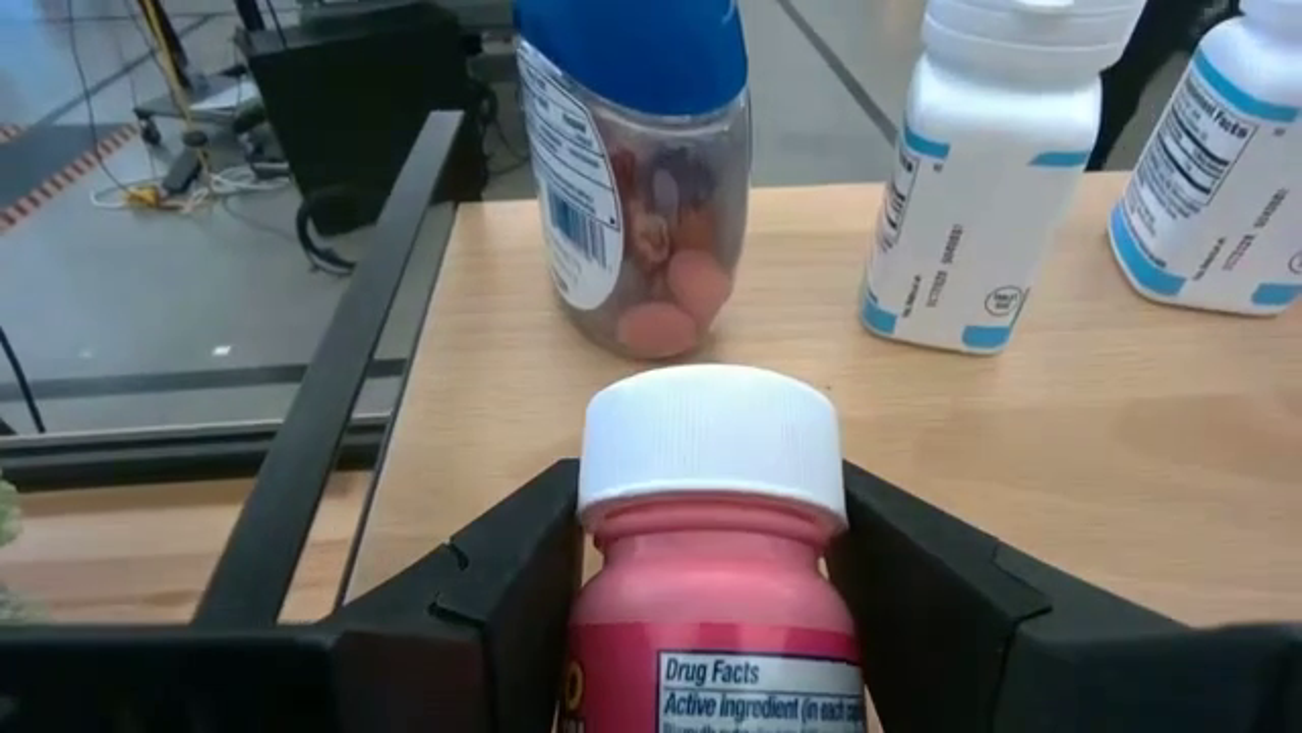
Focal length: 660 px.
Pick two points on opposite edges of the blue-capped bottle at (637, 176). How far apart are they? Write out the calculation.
Physical span ≈ 5.0 cm
Edge pixels: (538, 183), (749, 170)
Span in the image = √((749 - 538)² + (183 - 170)²) = 211 px
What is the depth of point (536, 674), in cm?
7.7
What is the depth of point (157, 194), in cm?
230.4
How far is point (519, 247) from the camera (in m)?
0.21
